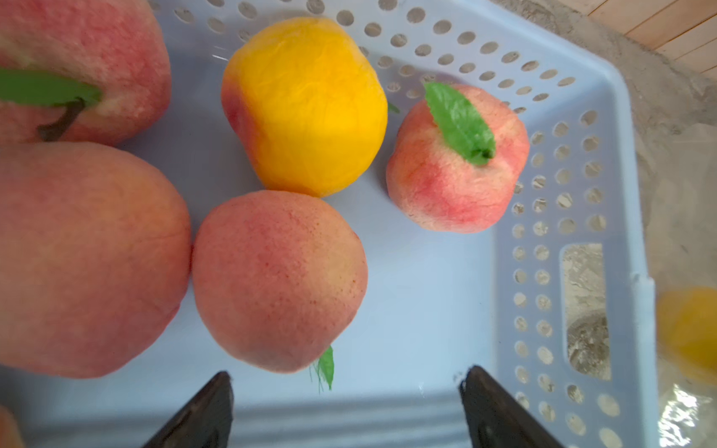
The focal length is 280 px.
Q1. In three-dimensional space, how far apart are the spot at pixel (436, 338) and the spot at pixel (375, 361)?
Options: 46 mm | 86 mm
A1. 46 mm

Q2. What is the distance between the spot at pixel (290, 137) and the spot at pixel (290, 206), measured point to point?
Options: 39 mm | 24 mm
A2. 24 mm

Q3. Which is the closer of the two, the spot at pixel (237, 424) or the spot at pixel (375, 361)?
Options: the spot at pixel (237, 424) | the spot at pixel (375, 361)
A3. the spot at pixel (237, 424)

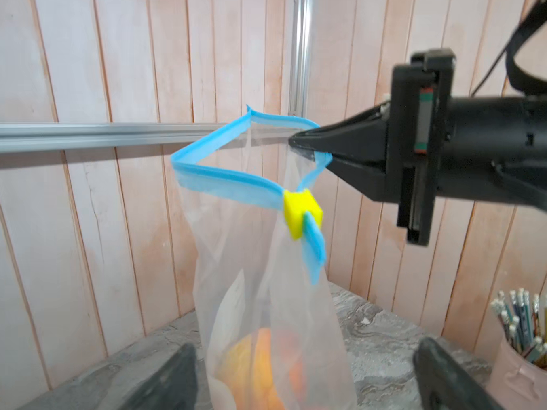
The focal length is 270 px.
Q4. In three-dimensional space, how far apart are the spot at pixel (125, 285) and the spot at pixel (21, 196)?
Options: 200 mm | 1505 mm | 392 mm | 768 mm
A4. 200 mm

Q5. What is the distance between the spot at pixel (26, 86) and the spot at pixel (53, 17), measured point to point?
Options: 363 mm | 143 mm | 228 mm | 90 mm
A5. 90 mm

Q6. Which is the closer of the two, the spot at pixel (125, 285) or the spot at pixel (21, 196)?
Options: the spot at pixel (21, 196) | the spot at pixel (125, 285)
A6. the spot at pixel (21, 196)

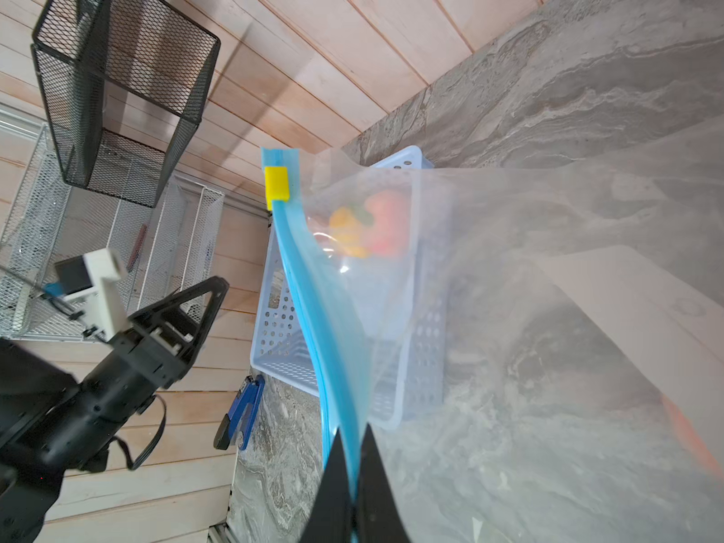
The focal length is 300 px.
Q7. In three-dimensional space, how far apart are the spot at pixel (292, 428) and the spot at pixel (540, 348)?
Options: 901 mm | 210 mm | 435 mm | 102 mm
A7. 435 mm

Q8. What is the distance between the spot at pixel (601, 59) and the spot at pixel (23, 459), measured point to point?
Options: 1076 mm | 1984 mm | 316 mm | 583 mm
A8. 583 mm

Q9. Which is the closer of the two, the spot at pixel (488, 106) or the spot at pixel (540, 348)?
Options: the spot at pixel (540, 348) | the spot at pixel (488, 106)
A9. the spot at pixel (540, 348)

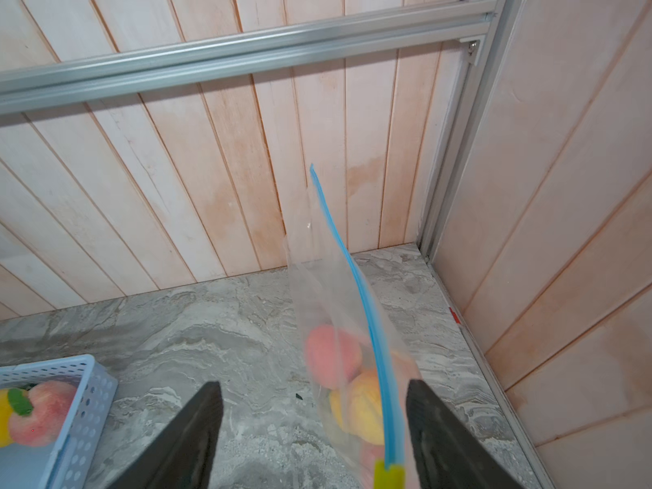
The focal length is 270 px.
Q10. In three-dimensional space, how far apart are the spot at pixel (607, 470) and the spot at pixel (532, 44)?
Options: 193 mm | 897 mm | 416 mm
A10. 416 mm

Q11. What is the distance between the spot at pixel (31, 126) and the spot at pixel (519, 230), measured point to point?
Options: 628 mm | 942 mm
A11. 628 mm

